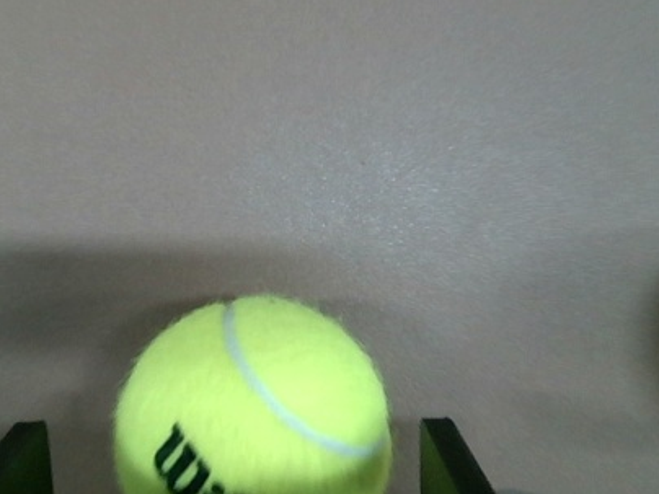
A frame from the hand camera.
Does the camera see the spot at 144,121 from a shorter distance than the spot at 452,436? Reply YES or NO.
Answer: NO
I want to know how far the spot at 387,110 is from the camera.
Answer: 19.3 centimetres
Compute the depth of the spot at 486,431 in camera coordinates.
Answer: 19.5 centimetres
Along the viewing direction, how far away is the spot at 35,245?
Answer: 18.1 centimetres
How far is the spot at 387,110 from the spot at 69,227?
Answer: 10.2 centimetres
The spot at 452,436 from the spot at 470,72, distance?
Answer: 10.9 centimetres
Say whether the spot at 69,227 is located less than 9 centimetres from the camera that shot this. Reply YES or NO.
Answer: NO
